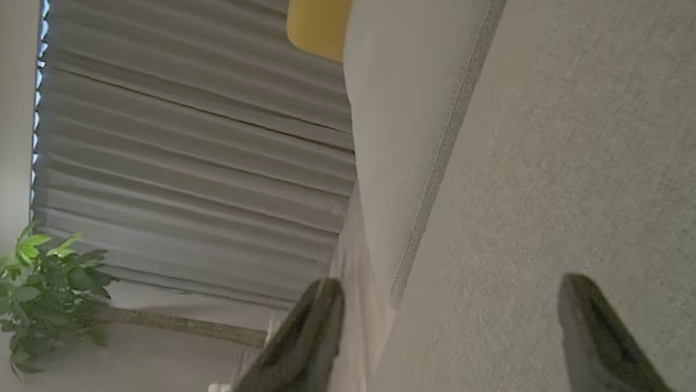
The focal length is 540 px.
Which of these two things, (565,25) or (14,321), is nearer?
(565,25)

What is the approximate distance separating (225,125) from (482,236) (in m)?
3.75

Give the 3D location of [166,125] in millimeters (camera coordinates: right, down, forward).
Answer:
(-1179, -454, 3907)

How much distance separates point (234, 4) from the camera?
143.74 inches

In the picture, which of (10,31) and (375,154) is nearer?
(375,154)

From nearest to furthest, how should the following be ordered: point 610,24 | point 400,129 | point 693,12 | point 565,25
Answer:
point 693,12 → point 610,24 → point 565,25 → point 400,129

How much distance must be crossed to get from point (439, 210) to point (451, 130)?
0.24 m

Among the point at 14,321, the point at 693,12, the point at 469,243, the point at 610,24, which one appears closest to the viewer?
the point at 693,12

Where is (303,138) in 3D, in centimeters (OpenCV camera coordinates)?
(-29.1, -38.9, 392.9)

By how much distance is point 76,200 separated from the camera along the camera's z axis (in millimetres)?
4081

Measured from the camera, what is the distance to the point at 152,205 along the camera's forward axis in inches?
161.31

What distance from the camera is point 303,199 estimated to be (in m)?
4.07

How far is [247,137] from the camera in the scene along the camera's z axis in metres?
3.93

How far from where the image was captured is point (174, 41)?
12.235 feet

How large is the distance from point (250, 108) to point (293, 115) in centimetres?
28.0

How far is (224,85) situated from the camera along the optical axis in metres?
3.82

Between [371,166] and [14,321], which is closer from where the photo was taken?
[371,166]

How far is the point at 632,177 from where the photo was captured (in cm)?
17.3

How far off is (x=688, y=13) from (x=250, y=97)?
379.0 centimetres

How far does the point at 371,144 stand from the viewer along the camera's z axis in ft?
3.16

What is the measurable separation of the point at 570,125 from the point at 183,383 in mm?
3611

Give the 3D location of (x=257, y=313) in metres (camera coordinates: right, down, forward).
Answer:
(-0.685, 0.904, 4.286)

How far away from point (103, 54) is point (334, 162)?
1.57m
